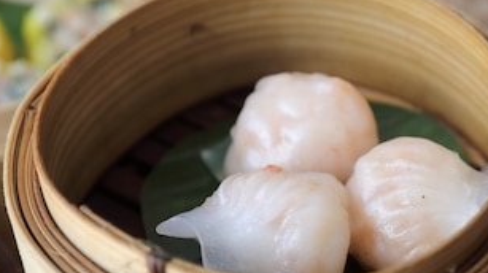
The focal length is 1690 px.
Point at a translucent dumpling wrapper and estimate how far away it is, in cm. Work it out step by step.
Location: (271, 226)
Edge pixels: (158, 226), (350, 227)
Size in the image = sqrt((350 - 158)^2 + (227 - 226)^2) = 192 px
True size: about 4.7 cm
Distance = focal length * true size / size in the image = 1690 * 4.7 / 192 = 41.4 cm
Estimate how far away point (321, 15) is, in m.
0.462
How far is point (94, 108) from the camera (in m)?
0.443
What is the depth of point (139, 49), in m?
0.446
